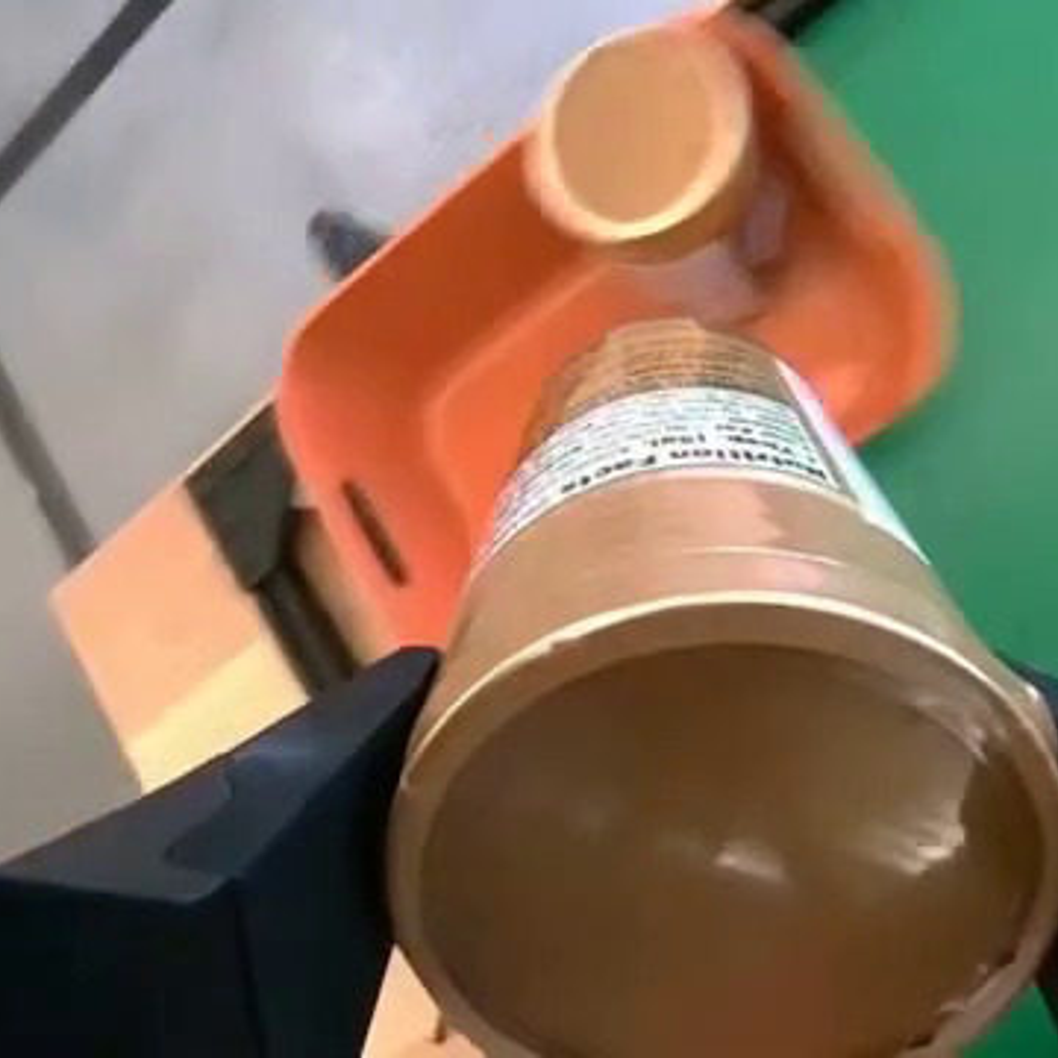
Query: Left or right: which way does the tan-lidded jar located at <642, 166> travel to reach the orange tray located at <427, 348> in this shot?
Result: left
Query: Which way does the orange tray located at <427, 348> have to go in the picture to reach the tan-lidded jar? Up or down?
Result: up
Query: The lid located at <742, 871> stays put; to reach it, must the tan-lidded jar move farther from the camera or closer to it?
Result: closer
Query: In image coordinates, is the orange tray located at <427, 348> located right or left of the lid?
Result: left
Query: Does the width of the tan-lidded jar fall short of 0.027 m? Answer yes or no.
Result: No
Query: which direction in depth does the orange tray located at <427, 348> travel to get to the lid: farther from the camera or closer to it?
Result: closer
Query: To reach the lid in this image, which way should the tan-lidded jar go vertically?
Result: down
